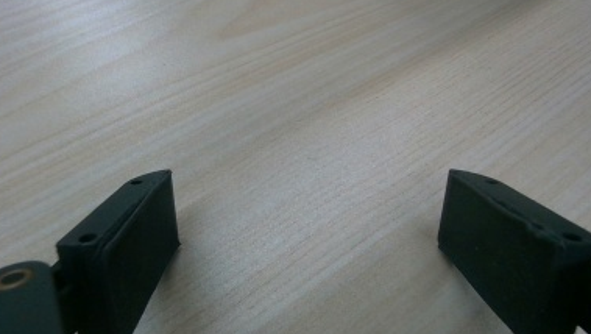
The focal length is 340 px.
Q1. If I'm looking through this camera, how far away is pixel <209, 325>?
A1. Approximately 9.5 centimetres

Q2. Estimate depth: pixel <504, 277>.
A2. Approximately 7.2 centimetres

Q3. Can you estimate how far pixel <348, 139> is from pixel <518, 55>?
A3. Approximately 9.3 centimetres

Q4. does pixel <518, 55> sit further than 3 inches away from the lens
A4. Yes

